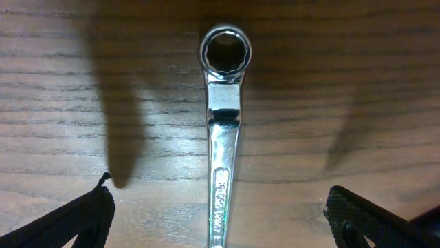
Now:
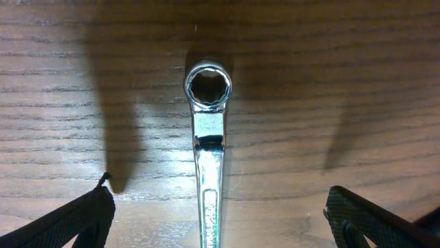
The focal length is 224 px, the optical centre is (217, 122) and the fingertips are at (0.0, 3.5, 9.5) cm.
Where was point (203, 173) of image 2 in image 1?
[216, 150]
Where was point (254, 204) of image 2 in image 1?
[264, 188]
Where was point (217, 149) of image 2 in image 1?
[232, 123]
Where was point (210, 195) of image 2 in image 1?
[221, 175]
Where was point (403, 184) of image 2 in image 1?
[423, 171]
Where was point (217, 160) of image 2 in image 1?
[232, 137]
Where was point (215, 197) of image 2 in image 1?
[227, 177]
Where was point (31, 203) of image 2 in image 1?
[34, 180]
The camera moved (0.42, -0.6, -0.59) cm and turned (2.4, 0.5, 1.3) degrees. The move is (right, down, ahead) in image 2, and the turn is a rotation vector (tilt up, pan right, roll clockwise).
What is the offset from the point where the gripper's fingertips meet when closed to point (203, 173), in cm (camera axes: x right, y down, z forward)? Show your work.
Same point in image 1: (216, 150)
Lens distortion: small
Without the rotation = (216, 150) rotated by (-2.4, -0.5, -1.3) degrees = (215, 160)
Shift in y = 160 - 173 = -13 px
Pixels from centre = 160 - 122 = 38 px
Depth = (focal length * move down - pixels from centre * move ahead) / shift = (224 * (-0.6) - 38 * (-0.59)) / (-13) = (-134.4 - (-22.42)) / (-13) = -111.98 / (-13) = 8.6 cm
Right of the camera = (x - centre x) * depth / focal length = (203 - 217) * 8.6 / 224 = -0.5 cm
Down from the camera = (y - centre y) * depth / focal length = (173 - 122) * 8.6 / 224 = 2.0 cm
From the fingertips = (right, down, depth) - fingertips = (-0.5, 2.0, 8.6) - (0.0, 3.5, 9.5) = (-0.5, -1.5, -0.9) cm
Would closing now pinch that exact spot? maybe
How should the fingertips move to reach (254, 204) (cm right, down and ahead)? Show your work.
Same point in image 1: (264, 188)
Lens distortion: small
Without the rotation = (264, 188) rotated by (-2.4, -0.5, -1.3) degrees = (264, 197)
Shift in x = 264 - 254 = 10 px
Pixels from centre = 264 - 217 = 47 px
Depth = (focal length * move right - pixels from centre * move ahead) / shift = (224 * 0.42 - 47 * (-0.59)) / 10 = (94.08 - (-27.73)) / 10 = 121.81 / 10 = 12.2 cm
Right of the camera = (x - centre x) * depth / focal length = (254 - 217) * 12.2 / 224 = 2.0 cm
Down from the camera = (y - centre y) * depth / focal length = (204 - 122) * 12.2 / 224 = 4.5 cm
From the fingertips = (right, down, depth) - fingertips = (2.0, 4.5, 12.2) - (0.0, 3.5, 9.5) = (2.0, 1.0, 2.7) cm
Would closing now pinch that exact spot? no
